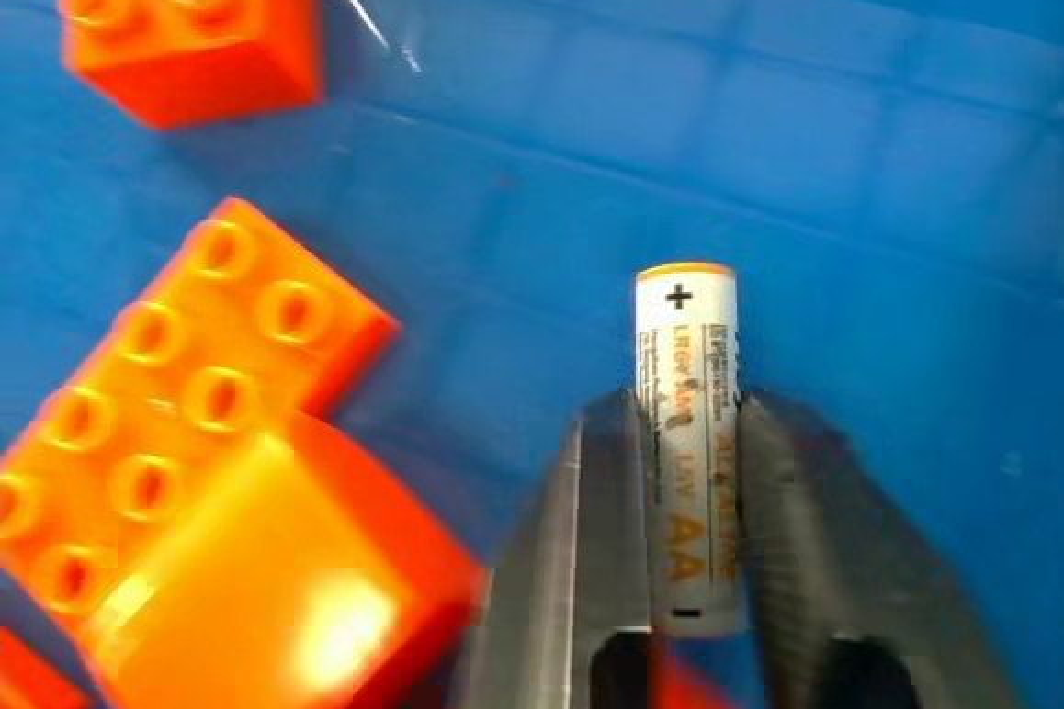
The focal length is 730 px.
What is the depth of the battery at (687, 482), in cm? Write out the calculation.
Physical span ≈ 4.7 cm
Opposite edges: (686, 263), (689, 636)
Apparent span = sqrt((689 - 686)^2 + (636 - 263)^2) = 373 px
Distance from the camera = focal length * physical span / apparent span = 730 * 4.7 / 373 = 9.2 cm
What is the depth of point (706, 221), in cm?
11.7
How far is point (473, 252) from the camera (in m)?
0.119
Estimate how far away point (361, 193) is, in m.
0.123
